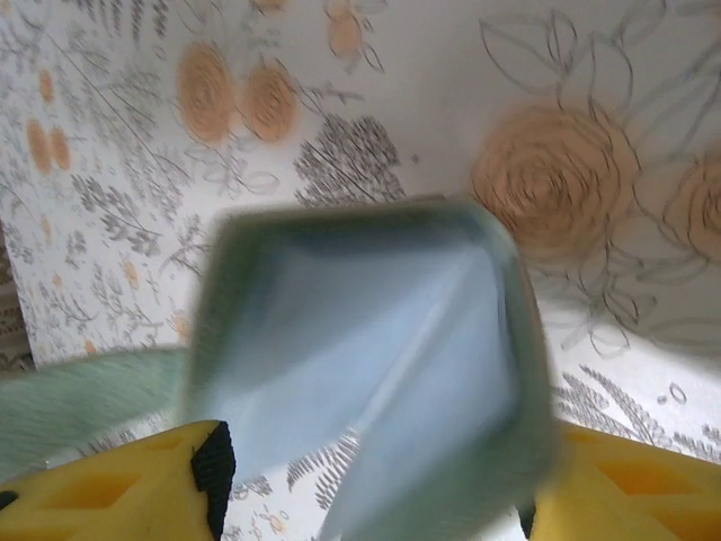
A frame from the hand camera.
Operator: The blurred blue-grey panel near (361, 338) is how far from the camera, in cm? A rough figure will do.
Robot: 15
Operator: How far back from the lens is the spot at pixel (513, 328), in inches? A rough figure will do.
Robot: 5
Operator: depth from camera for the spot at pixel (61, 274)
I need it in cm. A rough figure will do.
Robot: 36
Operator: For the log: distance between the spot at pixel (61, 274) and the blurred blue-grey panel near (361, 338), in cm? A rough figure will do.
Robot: 33
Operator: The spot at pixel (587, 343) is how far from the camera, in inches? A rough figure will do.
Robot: 5
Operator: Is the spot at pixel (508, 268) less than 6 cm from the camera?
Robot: no
